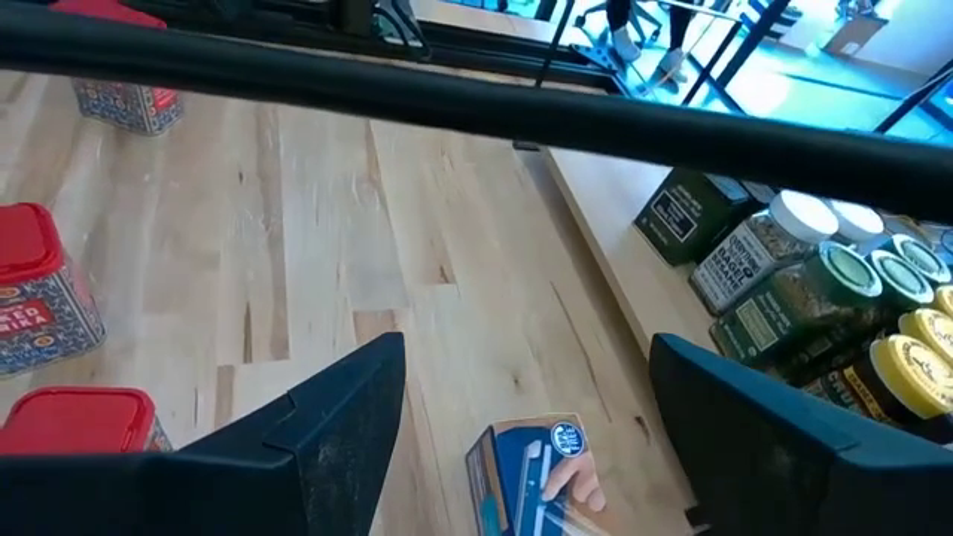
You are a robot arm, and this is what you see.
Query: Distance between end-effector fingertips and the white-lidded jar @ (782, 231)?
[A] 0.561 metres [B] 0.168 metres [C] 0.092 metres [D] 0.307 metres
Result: [D] 0.307 metres
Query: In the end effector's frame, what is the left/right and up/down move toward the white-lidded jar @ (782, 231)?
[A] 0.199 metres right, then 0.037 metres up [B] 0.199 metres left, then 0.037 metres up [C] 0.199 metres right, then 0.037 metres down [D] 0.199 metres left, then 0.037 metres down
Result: [C] 0.199 metres right, then 0.037 metres down
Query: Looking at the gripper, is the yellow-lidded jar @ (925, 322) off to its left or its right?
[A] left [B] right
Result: [B] right
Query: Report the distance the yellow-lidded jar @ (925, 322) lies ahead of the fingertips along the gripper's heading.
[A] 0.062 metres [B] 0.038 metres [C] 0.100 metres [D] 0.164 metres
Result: [D] 0.164 metres
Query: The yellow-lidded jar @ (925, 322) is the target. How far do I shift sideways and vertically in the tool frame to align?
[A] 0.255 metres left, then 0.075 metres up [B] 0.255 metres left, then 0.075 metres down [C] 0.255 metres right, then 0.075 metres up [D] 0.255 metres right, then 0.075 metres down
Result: [D] 0.255 metres right, then 0.075 metres down
